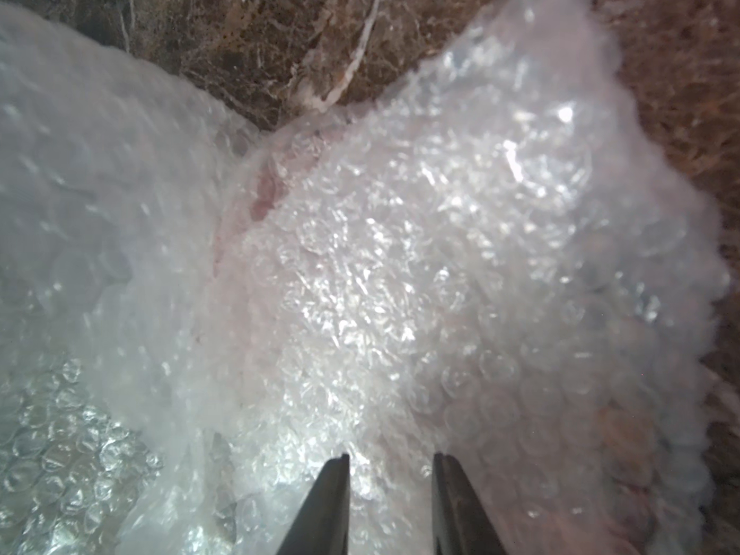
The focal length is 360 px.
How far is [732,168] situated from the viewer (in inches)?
3.41

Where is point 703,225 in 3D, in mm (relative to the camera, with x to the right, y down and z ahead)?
(87, -13, 89)

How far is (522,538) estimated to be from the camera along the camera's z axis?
0.342ft

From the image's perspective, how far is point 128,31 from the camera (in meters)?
0.206

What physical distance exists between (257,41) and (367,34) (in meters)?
0.057

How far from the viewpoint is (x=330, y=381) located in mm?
130

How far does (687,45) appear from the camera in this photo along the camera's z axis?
0.091m

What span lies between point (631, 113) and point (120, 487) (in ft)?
0.789

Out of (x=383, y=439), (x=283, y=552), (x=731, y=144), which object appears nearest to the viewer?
(x=283, y=552)

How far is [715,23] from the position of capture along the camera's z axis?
0.089 m

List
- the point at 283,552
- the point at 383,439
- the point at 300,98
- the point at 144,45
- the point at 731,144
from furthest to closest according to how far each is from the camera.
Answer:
1. the point at 144,45
2. the point at 300,98
3. the point at 383,439
4. the point at 731,144
5. the point at 283,552

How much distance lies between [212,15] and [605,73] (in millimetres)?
175

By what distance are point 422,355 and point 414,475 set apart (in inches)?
1.44

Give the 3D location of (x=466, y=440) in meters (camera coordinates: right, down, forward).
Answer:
(0.030, 0.047, 0.111)

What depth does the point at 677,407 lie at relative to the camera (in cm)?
9.1

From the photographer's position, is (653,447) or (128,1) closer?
(653,447)

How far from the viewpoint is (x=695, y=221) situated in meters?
0.089

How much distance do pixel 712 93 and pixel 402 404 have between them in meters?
0.119

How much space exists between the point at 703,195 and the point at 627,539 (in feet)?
0.290

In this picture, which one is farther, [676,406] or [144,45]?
[144,45]

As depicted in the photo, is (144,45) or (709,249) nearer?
(709,249)

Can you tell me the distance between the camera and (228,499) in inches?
5.88

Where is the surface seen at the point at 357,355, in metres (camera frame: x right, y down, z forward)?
(-0.004, 0.026, 0.126)
